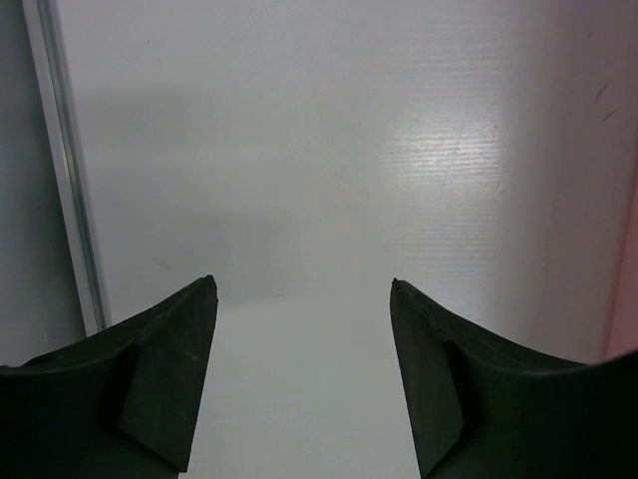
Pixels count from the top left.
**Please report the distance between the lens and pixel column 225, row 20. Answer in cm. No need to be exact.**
The distance between the lens and pixel column 225, row 20 is 24 cm.

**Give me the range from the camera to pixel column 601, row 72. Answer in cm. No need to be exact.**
The depth at pixel column 601, row 72 is 25 cm.

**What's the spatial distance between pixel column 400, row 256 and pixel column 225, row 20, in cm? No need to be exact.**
A string stretched from pixel column 400, row 256 to pixel column 225, row 20 would measure 19 cm.

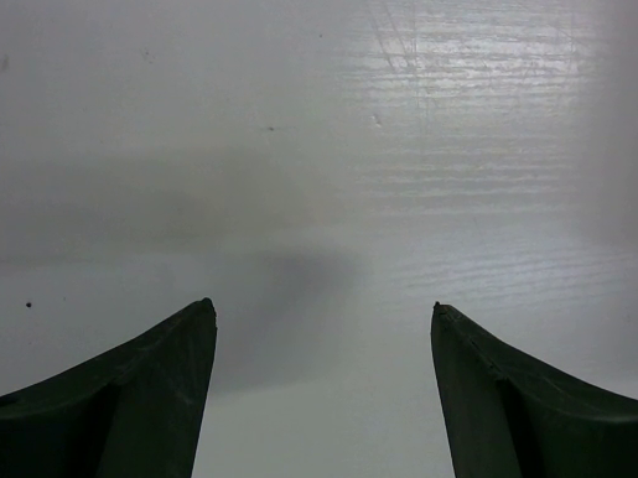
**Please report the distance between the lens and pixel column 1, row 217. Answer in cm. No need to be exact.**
The distance between the lens and pixel column 1, row 217 is 17 cm.

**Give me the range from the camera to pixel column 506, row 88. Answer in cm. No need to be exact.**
The depth at pixel column 506, row 88 is 18 cm.

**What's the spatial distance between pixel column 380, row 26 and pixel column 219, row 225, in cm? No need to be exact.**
A string stretched from pixel column 380, row 26 to pixel column 219, row 225 would measure 9 cm.

